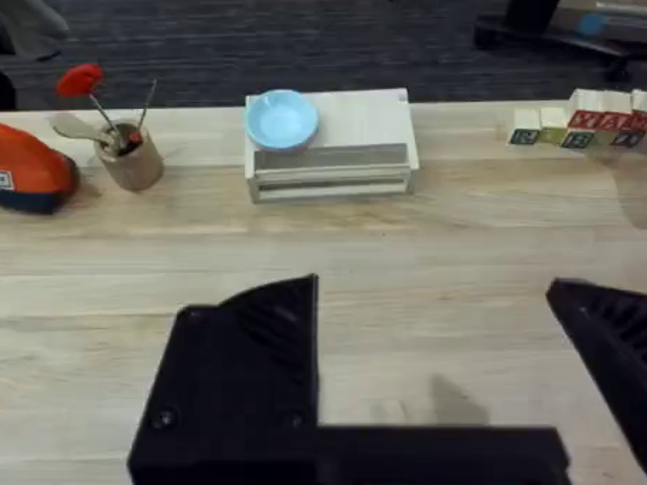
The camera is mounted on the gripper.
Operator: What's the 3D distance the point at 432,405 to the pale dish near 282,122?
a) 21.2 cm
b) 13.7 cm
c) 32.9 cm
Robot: c) 32.9 cm
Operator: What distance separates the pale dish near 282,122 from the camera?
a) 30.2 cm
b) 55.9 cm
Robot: b) 55.9 cm
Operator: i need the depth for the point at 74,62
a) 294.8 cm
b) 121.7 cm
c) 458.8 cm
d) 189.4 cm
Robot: d) 189.4 cm
